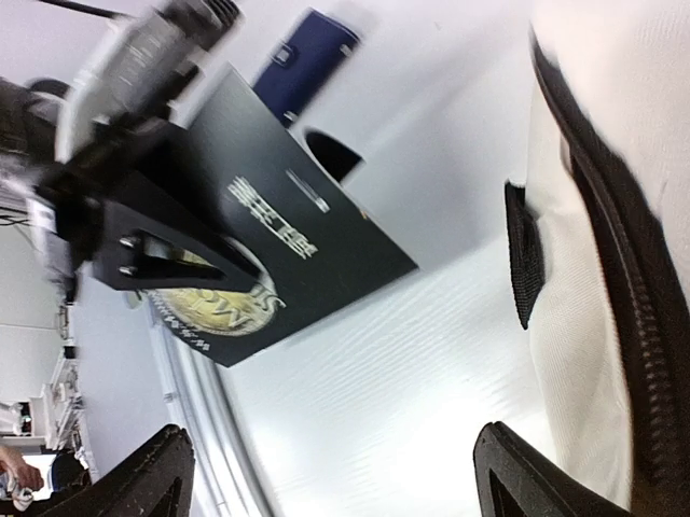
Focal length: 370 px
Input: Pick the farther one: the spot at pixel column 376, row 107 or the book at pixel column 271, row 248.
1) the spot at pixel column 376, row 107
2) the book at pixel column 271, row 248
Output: 1
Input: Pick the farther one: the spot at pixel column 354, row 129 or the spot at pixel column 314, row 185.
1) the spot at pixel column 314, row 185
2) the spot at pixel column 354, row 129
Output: 2
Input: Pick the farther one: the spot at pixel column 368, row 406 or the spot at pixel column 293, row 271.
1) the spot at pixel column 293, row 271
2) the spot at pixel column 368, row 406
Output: 2
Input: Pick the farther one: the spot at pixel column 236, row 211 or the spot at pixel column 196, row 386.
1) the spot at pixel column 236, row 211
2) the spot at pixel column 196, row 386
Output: 2
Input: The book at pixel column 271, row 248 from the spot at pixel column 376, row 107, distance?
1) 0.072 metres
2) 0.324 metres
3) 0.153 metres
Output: 3
